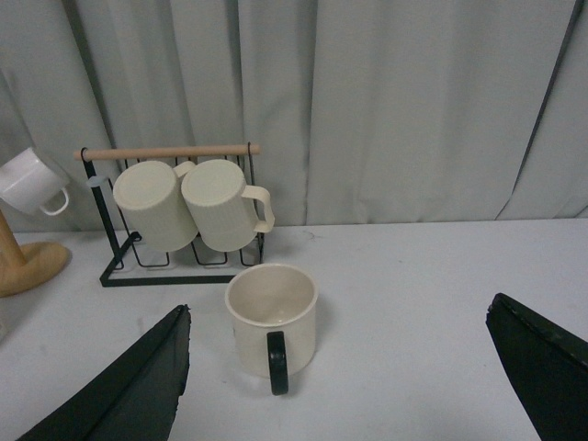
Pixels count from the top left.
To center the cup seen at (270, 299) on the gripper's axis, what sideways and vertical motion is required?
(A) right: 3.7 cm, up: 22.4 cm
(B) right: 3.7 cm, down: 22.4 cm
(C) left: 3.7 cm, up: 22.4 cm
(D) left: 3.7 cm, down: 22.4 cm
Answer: D
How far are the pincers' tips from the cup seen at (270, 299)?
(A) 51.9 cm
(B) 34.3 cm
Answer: B
